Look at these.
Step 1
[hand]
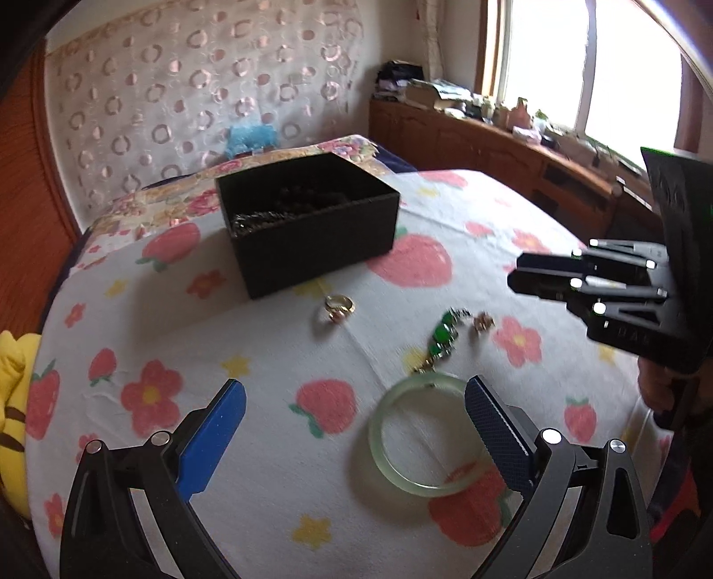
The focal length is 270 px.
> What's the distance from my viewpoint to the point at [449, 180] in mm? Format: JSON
{"answer_mm": 366}
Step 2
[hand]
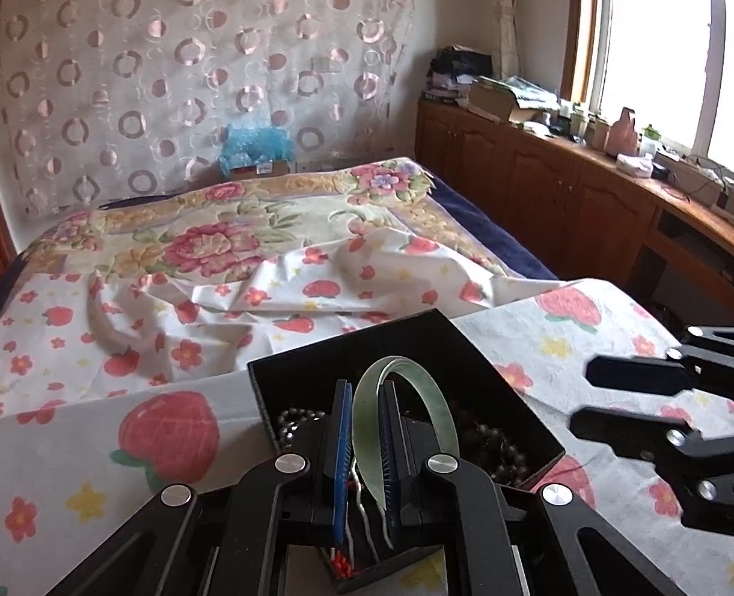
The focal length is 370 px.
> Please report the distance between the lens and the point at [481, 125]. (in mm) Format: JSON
{"answer_mm": 1612}
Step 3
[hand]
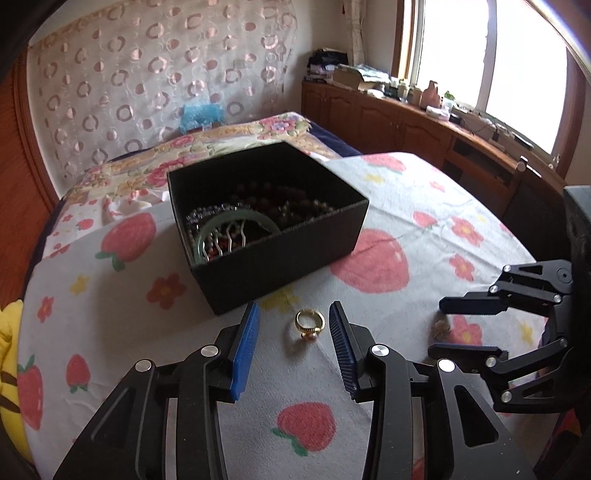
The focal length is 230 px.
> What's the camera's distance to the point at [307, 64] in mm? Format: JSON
{"answer_mm": 1625}
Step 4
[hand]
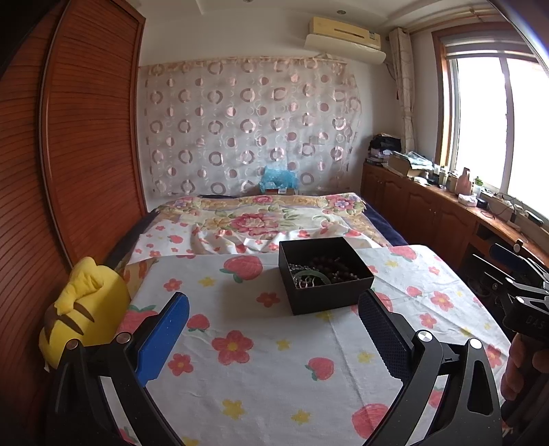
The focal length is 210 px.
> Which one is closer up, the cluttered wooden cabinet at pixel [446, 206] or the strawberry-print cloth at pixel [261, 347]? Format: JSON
{"answer": "strawberry-print cloth"}
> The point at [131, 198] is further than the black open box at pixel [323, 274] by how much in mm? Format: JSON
{"answer_mm": 673}
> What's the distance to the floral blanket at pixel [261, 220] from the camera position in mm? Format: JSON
{"answer_mm": 1247}
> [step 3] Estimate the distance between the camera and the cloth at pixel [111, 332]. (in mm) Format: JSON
{"answer_mm": 129}
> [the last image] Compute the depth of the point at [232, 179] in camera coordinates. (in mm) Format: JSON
{"answer_mm": 2106}
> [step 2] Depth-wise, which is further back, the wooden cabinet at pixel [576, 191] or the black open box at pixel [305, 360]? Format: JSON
{"answer": "wooden cabinet"}
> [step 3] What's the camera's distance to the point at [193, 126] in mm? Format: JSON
{"answer_mm": 1506}
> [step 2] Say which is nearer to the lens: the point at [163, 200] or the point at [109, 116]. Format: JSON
{"answer": "point at [163, 200]"}
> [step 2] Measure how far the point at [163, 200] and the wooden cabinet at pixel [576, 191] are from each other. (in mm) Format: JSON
{"answer_mm": 1531}
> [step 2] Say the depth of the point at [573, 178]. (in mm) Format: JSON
{"answer_mm": 1233}
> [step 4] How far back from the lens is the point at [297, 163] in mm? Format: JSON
{"answer_mm": 2124}
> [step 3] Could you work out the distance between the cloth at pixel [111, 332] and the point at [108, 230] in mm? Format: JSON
{"answer_mm": 141}
